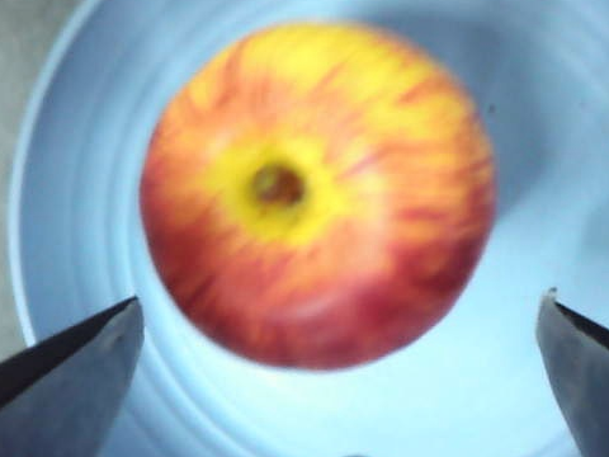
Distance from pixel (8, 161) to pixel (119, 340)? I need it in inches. 4.6 inches.
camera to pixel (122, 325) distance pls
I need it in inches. 4.0 inches.
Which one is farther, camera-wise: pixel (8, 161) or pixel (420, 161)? Pixel (8, 161).
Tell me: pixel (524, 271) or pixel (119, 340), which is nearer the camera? Pixel (119, 340).
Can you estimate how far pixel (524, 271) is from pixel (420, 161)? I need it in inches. 3.2 inches.
